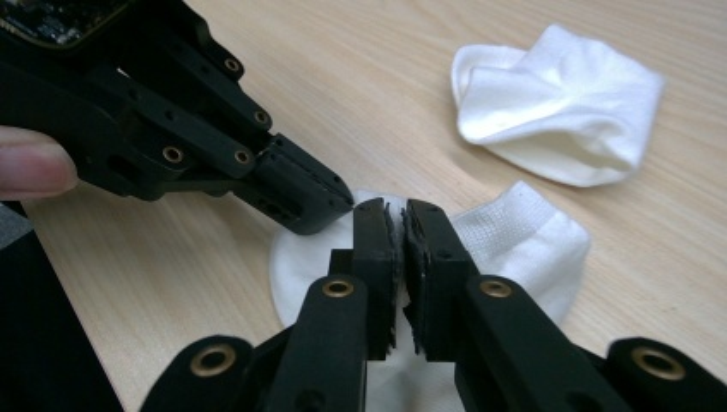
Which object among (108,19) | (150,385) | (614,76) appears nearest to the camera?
(108,19)

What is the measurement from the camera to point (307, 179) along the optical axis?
0.135 meters

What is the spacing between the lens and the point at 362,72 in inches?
8.47

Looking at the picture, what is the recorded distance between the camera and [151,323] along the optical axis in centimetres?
14.3

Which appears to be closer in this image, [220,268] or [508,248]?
[508,248]

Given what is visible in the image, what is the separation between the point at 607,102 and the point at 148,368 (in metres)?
0.216

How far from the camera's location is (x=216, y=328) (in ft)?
0.462

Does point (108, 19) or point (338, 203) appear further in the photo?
point (338, 203)

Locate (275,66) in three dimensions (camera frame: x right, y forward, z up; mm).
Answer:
(-53, 224, 84)

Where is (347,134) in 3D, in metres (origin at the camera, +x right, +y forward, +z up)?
(-0.008, 0.190, 0.036)

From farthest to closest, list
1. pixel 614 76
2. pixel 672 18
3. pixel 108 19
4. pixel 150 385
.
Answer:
pixel 672 18, pixel 614 76, pixel 150 385, pixel 108 19

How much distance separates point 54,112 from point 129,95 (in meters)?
0.017

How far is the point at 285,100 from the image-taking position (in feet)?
0.679

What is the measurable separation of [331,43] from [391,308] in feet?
0.653

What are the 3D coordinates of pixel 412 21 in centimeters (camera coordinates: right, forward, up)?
(3.2, 24.0, 11.9)

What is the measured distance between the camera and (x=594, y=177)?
156 millimetres

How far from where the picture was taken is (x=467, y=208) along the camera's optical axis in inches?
6.39

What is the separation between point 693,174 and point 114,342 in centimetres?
25.2

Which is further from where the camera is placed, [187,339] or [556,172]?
[556,172]

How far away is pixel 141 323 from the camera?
0.471 feet

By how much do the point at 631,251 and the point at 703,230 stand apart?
0.032 m

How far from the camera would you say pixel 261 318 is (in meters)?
0.142

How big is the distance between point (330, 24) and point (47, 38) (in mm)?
184
